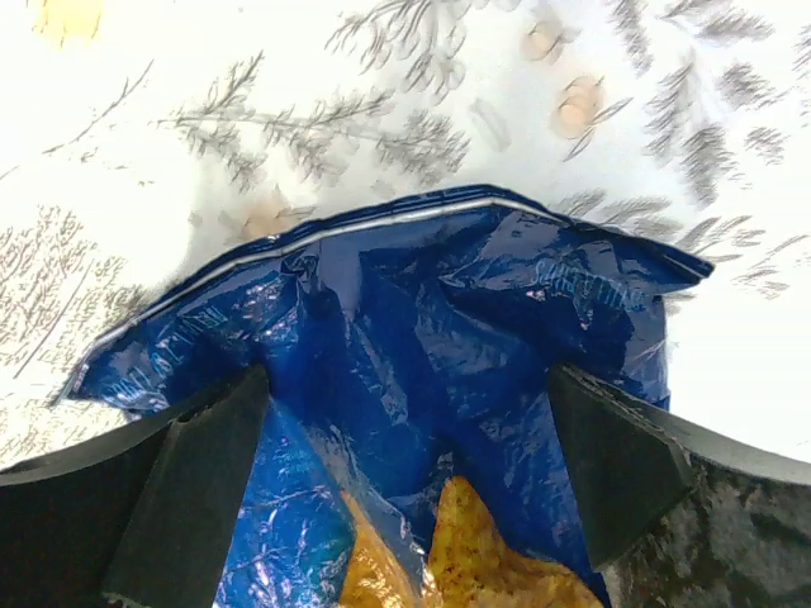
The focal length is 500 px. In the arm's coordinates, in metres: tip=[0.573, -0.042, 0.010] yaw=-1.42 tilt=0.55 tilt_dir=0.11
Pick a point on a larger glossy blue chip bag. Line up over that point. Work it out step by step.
Larger glossy blue chip bag: pixel (444, 329)
Going straight down, the gripper lands at: (407, 371)
Gap right in the picture ≈ 0.010 m
Gap up in the picture ≈ 0.019 m
Picture right, in the arm's axes = (cos(yaw), sin(yaw)) = (cos(-1.42), sin(-1.42)) = (0.150, -0.989)
Picture up, in the arm's axes = (-sin(yaw), cos(yaw)) = (0.989, 0.150)
Move = gap right × picture right + gap up × picture up = 0.010 × (0.150, -0.989) + 0.019 × (0.989, 0.150) = (0.020, -0.007) m
Goal = tip + move = (0.573, -0.042) + (0.020, -0.007) = (0.593, -0.049) m
Distance to move = √(0.020² + (-0.007)²) = 0.021 m
Lined up already (within 0.02 m)? 0.021 ≥ 0.02, so no
